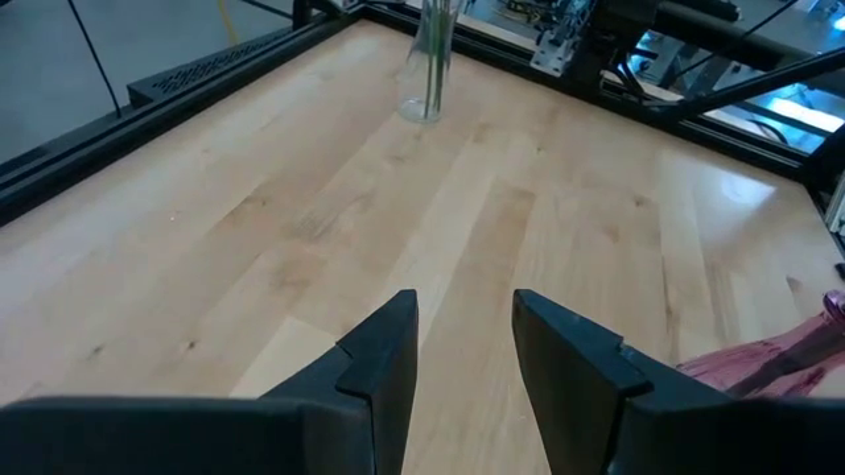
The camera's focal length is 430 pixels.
sideways and vertical correction to aim the gripper at the pink vase located at <773, 367>, in millimetres?
right: 180, down: 89
